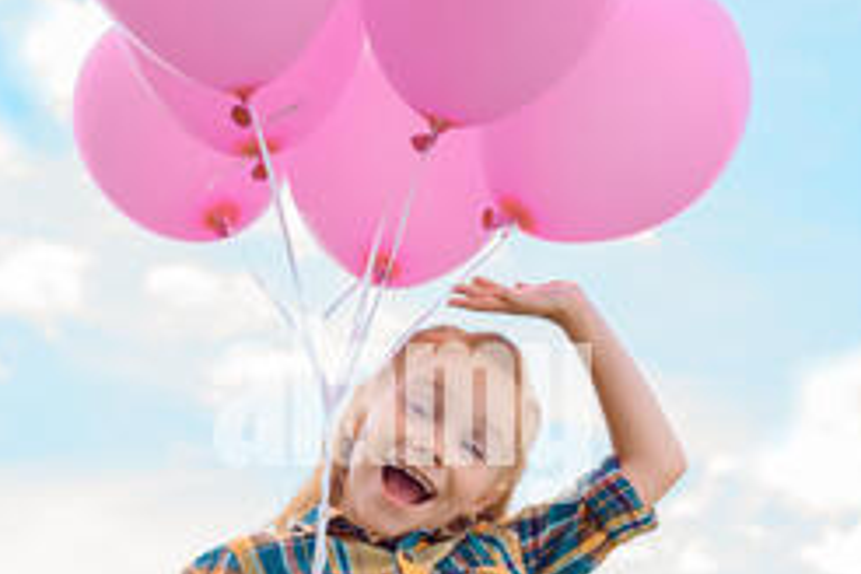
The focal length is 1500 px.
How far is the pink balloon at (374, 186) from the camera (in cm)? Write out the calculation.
Endpoints: (318, 129), (476, 253)
Physical size ≈ 22.7 cm
Apparent size = √((476 − 318)² + (253 − 129)²) = 201 px
Distance from the camera = focal length × physical size / apparent size = 1500 × 22.7 / 201 = 169.4 cm
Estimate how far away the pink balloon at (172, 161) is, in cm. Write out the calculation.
Endpoints: (84, 59), (246, 230)
Physical size ≈ 27.5 cm
Apparent size = √((246 − 84)² + (230 − 59)²) = 236 px
Distance from the camera = focal length × physical size / apparent size = 1500 × 27.5 / 236 = 174.8 cm
